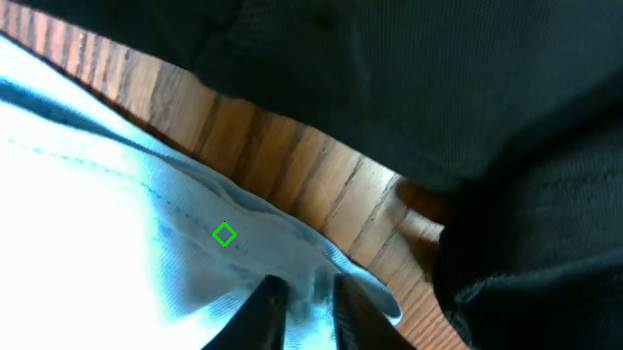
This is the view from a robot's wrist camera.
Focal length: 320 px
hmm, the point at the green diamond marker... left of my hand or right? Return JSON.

{"answer": "left"}

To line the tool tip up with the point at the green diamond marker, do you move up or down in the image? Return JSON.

{"answer": "up"}

